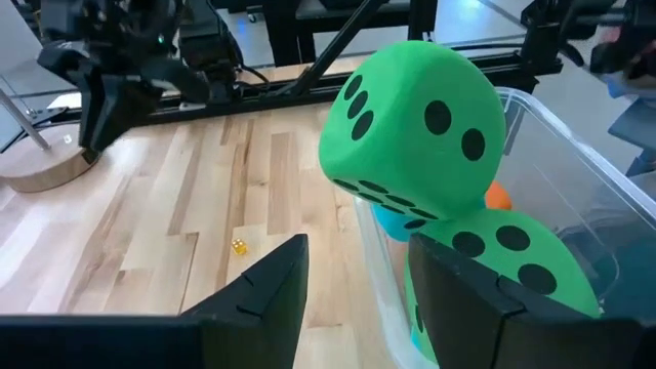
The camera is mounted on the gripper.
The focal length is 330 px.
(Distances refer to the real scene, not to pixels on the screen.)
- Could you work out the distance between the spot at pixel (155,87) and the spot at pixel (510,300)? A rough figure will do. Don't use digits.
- Three hundred seventy-four millimetres.
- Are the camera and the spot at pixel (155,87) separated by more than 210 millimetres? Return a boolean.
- True
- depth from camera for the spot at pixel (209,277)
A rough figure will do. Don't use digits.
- Three hundred seventy-two millimetres.
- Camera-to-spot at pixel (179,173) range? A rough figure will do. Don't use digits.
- Five hundred nine millimetres.
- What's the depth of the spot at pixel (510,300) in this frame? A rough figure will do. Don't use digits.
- Sixty-three millimetres.
